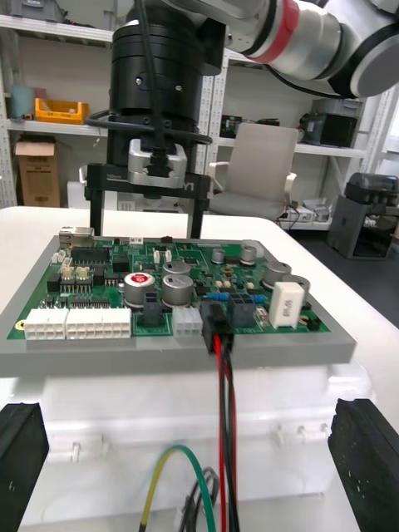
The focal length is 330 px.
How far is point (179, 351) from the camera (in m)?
0.164
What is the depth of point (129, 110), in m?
0.283
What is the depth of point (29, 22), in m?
2.071
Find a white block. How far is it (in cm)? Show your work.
Position in the image: (286, 305)
Endpoints: (282, 326), (291, 282)
Span in pixels = √((291 − 282)² + (326 − 282)²) = 45 px
Actual span ≈ 2.6 cm
Depth = focal length × actual span ÷ span in pixels = 330 × 2.6 ÷ 45 = 19.1 cm
